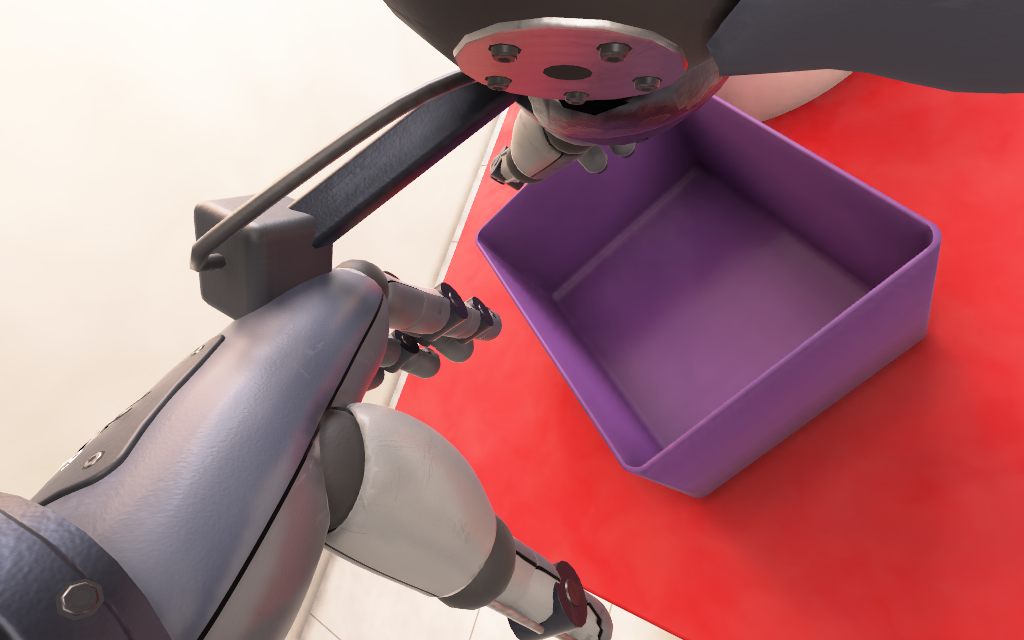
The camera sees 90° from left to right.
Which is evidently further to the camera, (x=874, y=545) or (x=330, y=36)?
(x=330, y=36)

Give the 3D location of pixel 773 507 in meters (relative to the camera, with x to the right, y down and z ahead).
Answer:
(0.164, 0.118, 0.325)

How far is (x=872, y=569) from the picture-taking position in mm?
288

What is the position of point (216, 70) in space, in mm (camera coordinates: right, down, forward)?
(-653, -551, 1141)

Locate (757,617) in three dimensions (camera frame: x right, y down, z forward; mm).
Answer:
(147, 178, 309)

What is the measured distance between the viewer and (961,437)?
0.945 ft

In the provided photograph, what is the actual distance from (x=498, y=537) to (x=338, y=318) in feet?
0.203

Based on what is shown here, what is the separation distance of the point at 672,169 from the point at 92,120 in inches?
43.92

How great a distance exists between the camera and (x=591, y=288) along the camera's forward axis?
46.1 centimetres

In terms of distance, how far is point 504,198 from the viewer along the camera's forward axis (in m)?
0.575

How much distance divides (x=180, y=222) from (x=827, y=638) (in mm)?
1283

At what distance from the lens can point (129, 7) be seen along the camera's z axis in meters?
1.011

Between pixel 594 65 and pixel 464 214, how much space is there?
1741 millimetres

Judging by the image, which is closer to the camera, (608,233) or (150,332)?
(608,233)

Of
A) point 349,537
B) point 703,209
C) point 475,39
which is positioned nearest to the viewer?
point 475,39

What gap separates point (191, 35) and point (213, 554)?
1.369 m

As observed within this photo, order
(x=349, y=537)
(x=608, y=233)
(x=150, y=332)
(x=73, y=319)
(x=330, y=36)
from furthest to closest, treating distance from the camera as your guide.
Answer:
(x=330, y=36), (x=150, y=332), (x=73, y=319), (x=608, y=233), (x=349, y=537)

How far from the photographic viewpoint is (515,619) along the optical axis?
0.128m

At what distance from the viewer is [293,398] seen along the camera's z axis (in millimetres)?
90

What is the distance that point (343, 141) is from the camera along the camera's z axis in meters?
0.099

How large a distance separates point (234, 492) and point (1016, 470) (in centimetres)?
36.7

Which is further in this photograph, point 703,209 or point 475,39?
point 703,209

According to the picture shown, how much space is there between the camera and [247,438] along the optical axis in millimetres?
80
